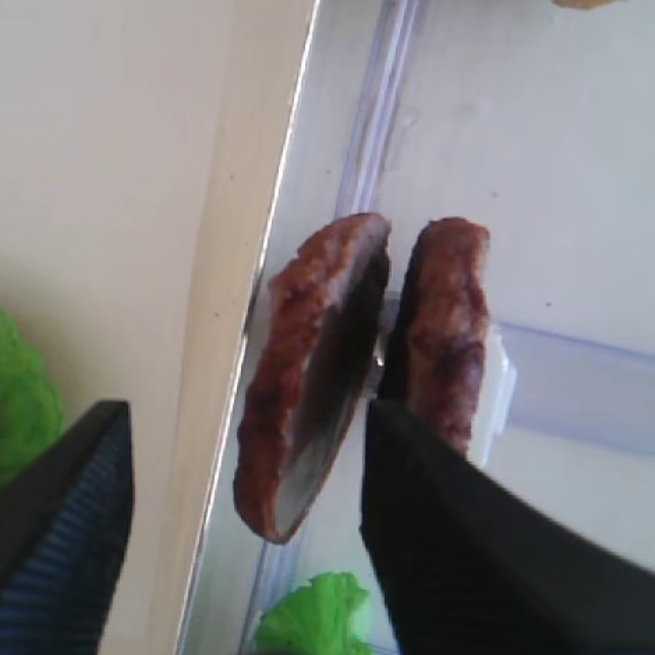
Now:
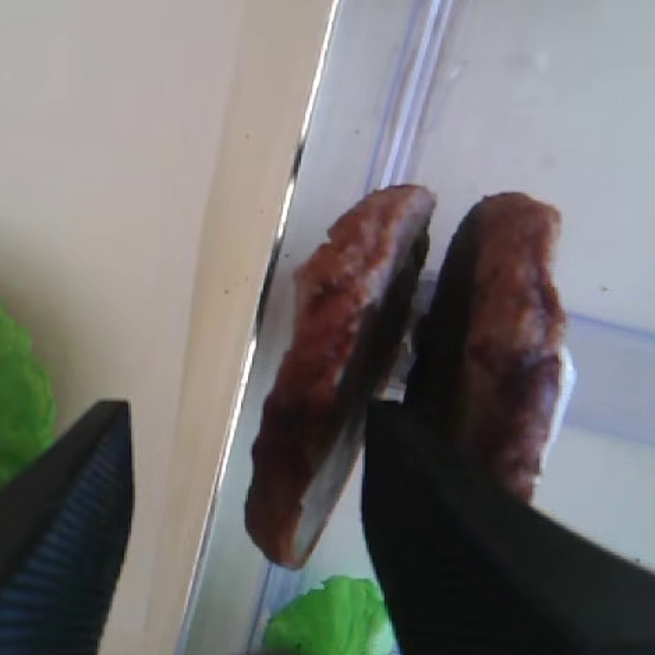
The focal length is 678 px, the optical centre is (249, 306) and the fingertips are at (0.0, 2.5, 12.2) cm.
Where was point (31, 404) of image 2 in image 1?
[43, 419]
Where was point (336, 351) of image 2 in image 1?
[303, 343]
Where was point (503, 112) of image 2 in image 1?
[451, 153]
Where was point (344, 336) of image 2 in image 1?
[310, 331]
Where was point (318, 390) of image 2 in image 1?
[289, 375]
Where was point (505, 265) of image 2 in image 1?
[440, 272]
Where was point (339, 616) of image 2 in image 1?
[325, 610]
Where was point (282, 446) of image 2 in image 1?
[261, 426]
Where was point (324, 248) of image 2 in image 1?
[293, 262]
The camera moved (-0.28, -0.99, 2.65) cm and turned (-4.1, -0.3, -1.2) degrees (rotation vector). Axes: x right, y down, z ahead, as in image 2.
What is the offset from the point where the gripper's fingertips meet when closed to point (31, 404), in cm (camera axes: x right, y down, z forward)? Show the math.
Same point in image 1: (43, 419)
Lens distortion: small
Without the rotation = (43, 419) rotated by (4.1, 0.3, 1.2) degrees = (47, 365)
Parallax in y = 365 - 404 = -39 px
Pixels from centre = 365 - 306 = 59 px
Depth = (focal length * move down - pixels from centre * move ahead) / parallax = (678 * (-0.99) - 59 * 2.65) / (-39) = (-671.22 - 156.35) / (-39) = -827.57 / (-39) = 21.2 cm
Right of the camera = (x - centre x) * depth / focal length = (31 - 249) * 21.2 / 678 = -6.8 cm
Down from the camera = (y - centre y) * depth / focal length = (404 - 306) * 21.2 / 678 = 3.1 cm
From the fingertips = (right, down, depth) - fingertips = (-6.8, 3.1, 21.2) - (0.0, 2.5, 12.2) = (-6.8, 0.6, 9.0) cm
Would closing now pinch that exact spot? no
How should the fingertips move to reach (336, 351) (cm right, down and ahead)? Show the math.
Same point in image 1: (303, 343)
Lens distortion: small
Without the rotation = (303, 343) rotated by (4.1, 0.3, 1.2) degrees = (306, 296)
Parallax in y = 296 - 351 = -55 px
Pixels from centre = 296 - 306 = -10 px
Depth = (focal length * move down - pixels from centre * move ahead) / parallax = (678 * (-0.99) - (-10) * 2.65) / (-55) = (-671.22 - (-26.5)) / (-55) = -644.72 / (-55) = 11.7 cm
Right of the camera = (x - centre x) * depth / focal length = (336 - 249) * 11.7 / 678 = 1.5 cm
Down from the camera = (y - centre y) * depth / focal length = (351 - 306) * 11.7 / 678 = 0.8 cm
From the fingertips = (right, down, depth) - fingertips = (1.5, 0.8, 11.7) - (0.0, 2.5, 12.2) = (1.5, -1.7, -0.5) cm
Would closing now pinch that exact spot? no
